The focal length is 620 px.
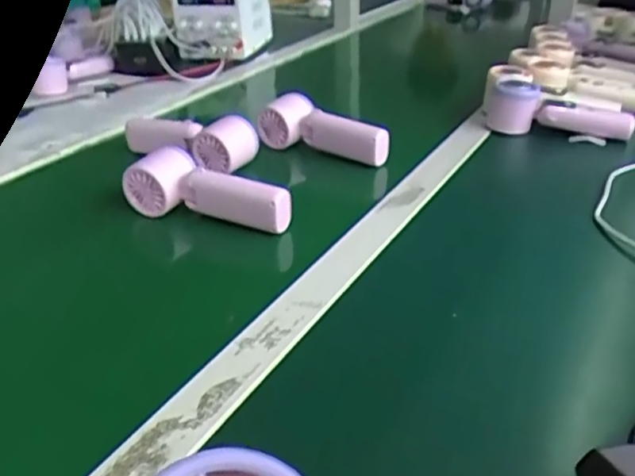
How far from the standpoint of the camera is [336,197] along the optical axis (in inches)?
30.54

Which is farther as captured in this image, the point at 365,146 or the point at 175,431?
the point at 365,146

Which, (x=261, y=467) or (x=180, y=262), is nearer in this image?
(x=261, y=467)

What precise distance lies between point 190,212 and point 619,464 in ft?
1.52

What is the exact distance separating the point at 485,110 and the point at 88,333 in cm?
60.9

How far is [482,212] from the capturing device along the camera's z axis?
61.3 cm

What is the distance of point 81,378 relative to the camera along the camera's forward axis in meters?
0.76

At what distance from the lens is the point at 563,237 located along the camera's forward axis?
57.5cm

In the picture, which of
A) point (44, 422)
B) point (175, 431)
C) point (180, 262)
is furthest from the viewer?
point (44, 422)

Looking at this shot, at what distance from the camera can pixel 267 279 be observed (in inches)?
23.76

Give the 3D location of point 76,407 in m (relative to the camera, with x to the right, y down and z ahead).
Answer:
(-0.294, 0.207, 0.756)

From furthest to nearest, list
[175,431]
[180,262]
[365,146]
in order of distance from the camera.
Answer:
[365,146] > [180,262] > [175,431]

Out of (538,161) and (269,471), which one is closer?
(269,471)

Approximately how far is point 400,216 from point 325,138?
178 mm

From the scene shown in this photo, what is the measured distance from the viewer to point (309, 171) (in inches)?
30.88

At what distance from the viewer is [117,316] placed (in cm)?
73.6

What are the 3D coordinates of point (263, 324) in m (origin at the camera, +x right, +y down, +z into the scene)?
(-0.040, 0.063, 0.457)

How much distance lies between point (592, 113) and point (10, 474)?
2.777 feet

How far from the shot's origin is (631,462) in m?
0.24

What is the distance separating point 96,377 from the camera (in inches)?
29.38

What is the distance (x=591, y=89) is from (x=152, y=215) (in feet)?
1.92

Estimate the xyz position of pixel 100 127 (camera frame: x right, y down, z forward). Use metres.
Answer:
(-0.319, -0.163, 0.911)

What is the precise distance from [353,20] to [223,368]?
122.9 cm
